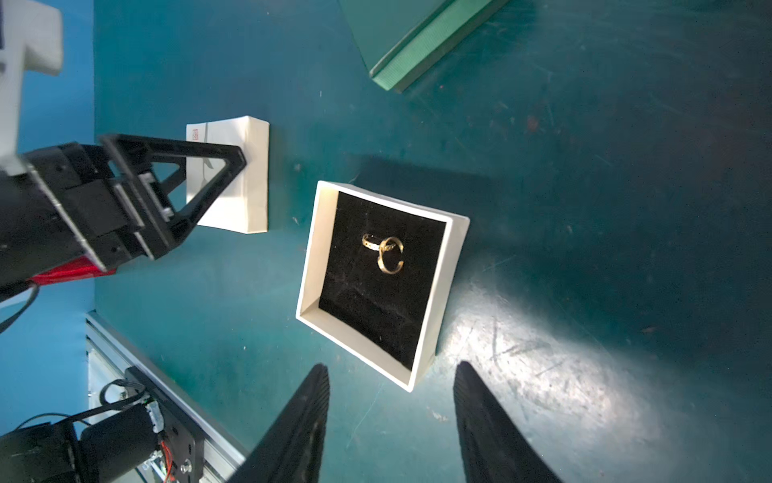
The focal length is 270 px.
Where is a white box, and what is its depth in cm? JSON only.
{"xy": [309, 314], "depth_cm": 18.1}
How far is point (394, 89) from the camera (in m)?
0.17
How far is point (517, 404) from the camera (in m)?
0.14
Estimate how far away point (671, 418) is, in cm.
11.3
